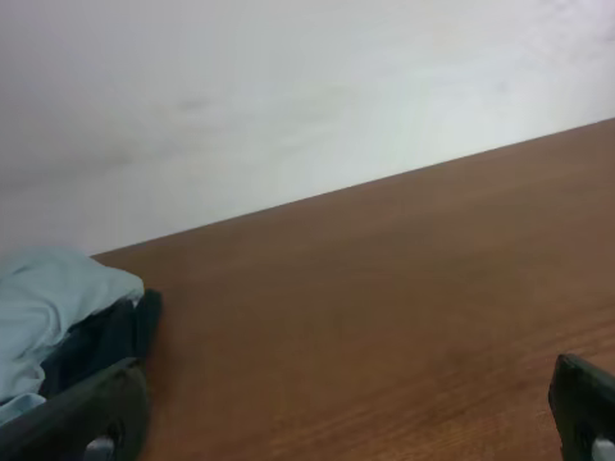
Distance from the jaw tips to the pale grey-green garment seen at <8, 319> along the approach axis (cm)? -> 18.3
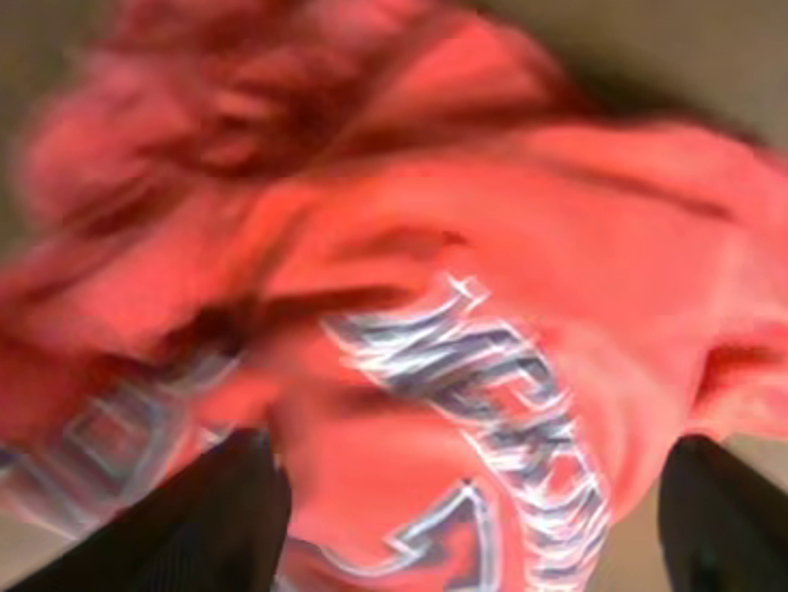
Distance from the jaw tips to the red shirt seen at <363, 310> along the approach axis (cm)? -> 11.3
